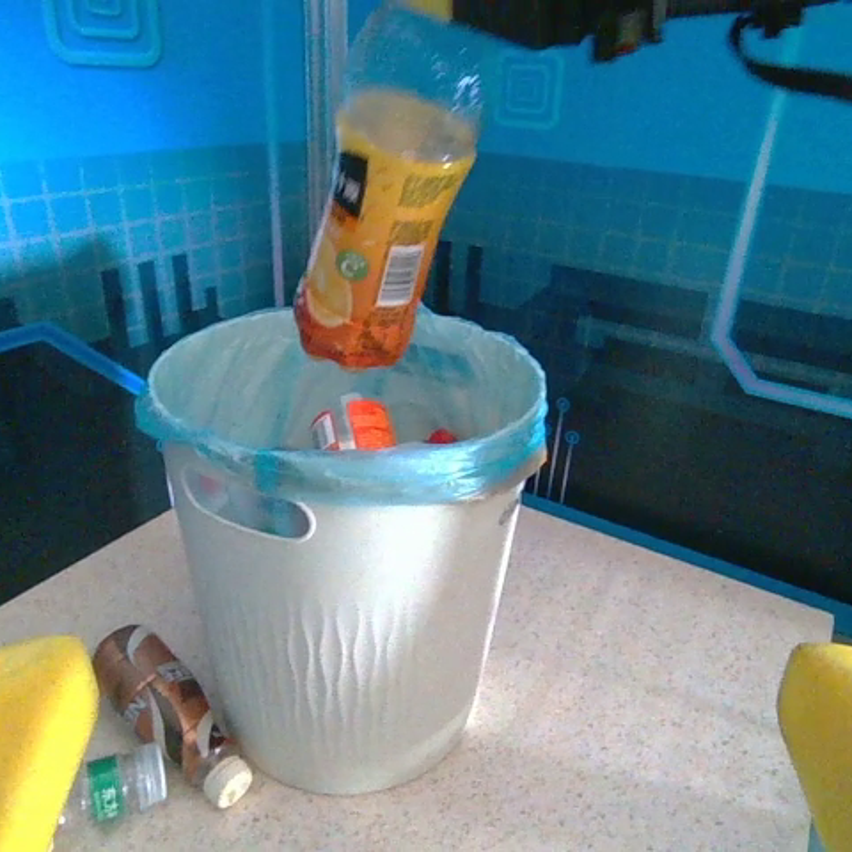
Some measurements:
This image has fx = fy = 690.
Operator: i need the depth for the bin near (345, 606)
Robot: About 41.0 cm.
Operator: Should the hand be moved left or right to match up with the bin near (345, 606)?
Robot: Left.
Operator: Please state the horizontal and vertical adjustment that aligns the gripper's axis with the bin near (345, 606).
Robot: 5.3 cm to the left, 20.9 cm down.
